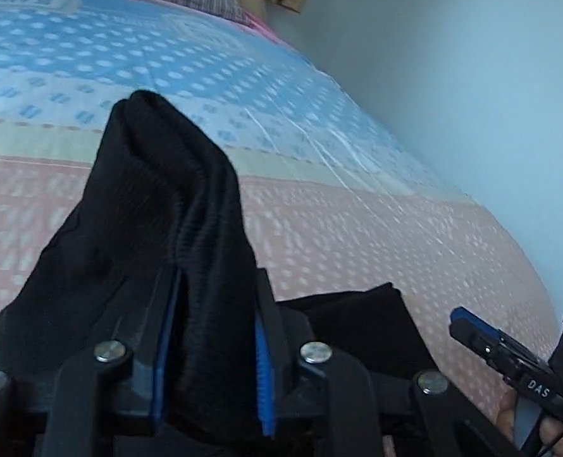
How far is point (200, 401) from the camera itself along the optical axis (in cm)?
9.2

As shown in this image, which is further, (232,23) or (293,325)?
(232,23)

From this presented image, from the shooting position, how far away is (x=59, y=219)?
317mm

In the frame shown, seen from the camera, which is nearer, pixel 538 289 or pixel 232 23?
pixel 538 289

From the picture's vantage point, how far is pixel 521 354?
9.78 inches

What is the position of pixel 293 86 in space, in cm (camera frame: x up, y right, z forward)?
(38.4, 4.1, 101.8)

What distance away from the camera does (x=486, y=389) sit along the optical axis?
0.417 m

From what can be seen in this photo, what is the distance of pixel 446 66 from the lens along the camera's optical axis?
1.752 metres

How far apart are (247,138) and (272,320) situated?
55.9 cm

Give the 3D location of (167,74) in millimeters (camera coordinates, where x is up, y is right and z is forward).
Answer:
(297, -216, 686)

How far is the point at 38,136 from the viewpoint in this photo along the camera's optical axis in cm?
37.5

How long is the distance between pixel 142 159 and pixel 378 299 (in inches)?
12.65

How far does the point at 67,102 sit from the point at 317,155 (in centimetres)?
44.7

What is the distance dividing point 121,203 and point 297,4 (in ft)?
6.873

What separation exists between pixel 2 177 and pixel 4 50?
0.350m

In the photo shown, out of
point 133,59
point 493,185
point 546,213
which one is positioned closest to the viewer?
point 133,59

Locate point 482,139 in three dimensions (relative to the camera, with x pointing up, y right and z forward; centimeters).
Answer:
(38.2, 97.0, 163.1)

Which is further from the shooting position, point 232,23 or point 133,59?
point 232,23

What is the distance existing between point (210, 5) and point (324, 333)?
1483 millimetres

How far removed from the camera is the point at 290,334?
90 mm

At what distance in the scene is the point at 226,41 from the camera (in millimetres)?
1106

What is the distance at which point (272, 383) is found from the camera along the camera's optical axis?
0.075 metres

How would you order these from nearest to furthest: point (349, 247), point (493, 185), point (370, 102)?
1. point (349, 247)
2. point (493, 185)
3. point (370, 102)
